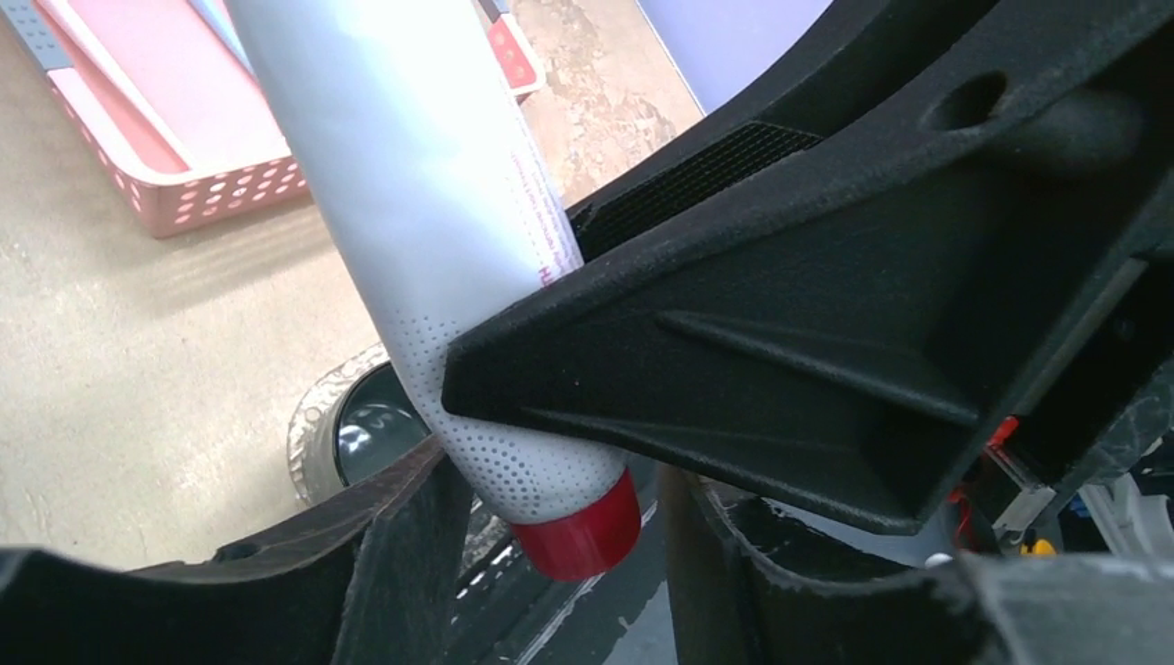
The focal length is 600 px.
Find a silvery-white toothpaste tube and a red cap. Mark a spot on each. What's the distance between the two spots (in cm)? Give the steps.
Silvery-white toothpaste tube: at (398, 114), depth ≈ 7.7 cm
Red cap: at (576, 546), depth ≈ 11.2 cm
Difference across the image ≈ 7.1 cm
Depth difference = 11.2 - 7.7 = 3.5 cm
Distance = √(difference across the image² + depth difference²) = √(7.1² + 3.5²) = 7.9 cm
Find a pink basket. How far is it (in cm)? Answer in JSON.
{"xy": [182, 197], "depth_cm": 30.9}
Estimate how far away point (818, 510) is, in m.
0.093
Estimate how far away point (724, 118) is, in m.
0.109
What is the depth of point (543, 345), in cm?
8.6
